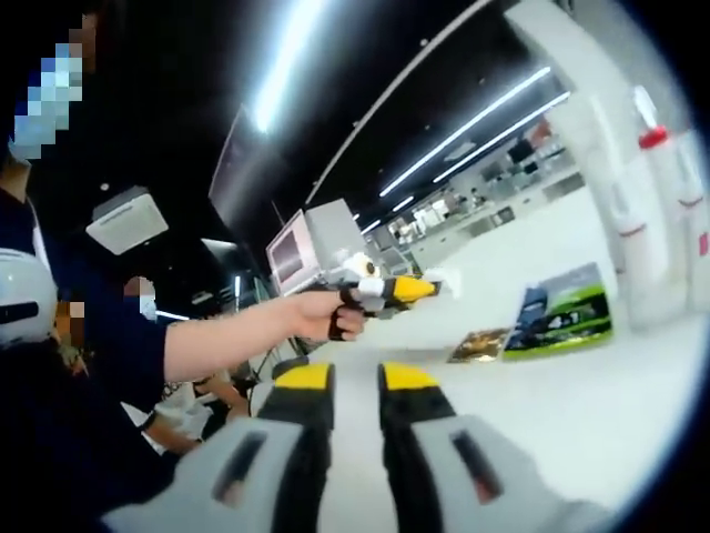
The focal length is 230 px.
1. Depth comparison between the spot at pixel (252,187) and the spot at pixel (270,333): which is farther?
the spot at pixel (252,187)
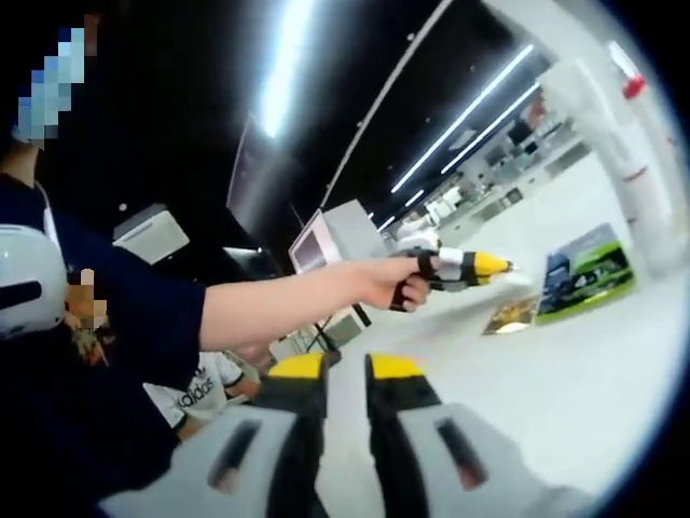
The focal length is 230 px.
2. Depth comparison between the spot at pixel (209,317) and the spot at pixel (401,399): which is farther?
the spot at pixel (209,317)
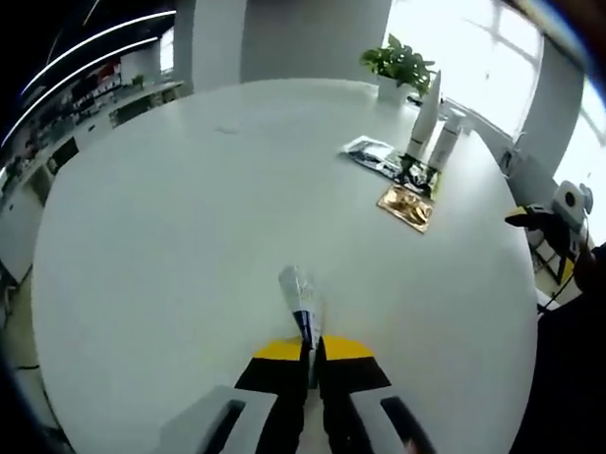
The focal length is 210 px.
3. Depth comparison between the spot at pixel (425,363) and the spot at pixel (257,163): which is farther?
the spot at pixel (257,163)
